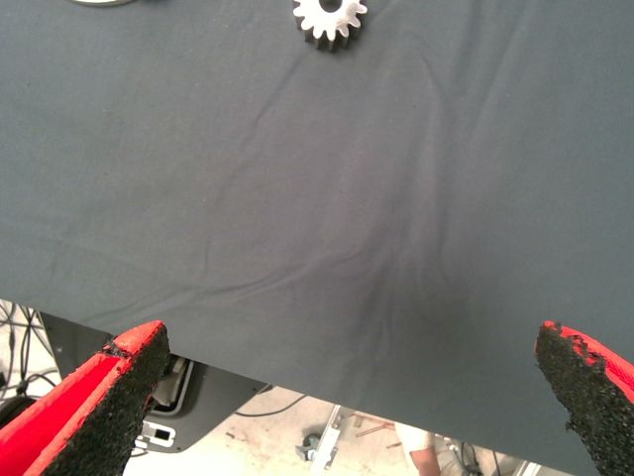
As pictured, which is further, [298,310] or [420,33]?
[298,310]

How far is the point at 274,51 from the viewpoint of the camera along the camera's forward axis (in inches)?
11.40

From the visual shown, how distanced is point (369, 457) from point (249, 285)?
4.211 feet

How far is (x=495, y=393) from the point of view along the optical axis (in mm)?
359

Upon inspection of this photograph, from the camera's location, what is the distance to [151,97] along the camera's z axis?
295mm

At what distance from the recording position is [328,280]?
33.2 centimetres

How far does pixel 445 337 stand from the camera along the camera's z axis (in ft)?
1.136

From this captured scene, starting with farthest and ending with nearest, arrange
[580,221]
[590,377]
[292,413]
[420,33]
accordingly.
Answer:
[292,413] → [580,221] → [420,33] → [590,377]

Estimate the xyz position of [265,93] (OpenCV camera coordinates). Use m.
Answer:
(-0.044, -0.109, 0.296)

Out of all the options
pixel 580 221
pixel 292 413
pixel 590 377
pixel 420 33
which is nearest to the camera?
pixel 590 377

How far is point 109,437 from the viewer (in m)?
0.072

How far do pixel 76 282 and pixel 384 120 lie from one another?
0.963 ft

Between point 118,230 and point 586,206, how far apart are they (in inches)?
15.62

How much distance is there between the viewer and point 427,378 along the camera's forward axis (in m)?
0.355

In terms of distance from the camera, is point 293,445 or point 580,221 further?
point 293,445

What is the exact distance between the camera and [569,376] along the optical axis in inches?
3.36

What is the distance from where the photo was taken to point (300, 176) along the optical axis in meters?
0.311

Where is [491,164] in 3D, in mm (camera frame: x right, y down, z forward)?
(139, -57, 312)

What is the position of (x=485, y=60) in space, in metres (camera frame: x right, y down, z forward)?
(0.127, -0.134, 0.293)

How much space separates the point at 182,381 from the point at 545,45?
3.122ft

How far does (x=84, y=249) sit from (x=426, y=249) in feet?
0.953

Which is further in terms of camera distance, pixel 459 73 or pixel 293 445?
pixel 293 445

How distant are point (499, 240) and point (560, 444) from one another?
0.732 feet
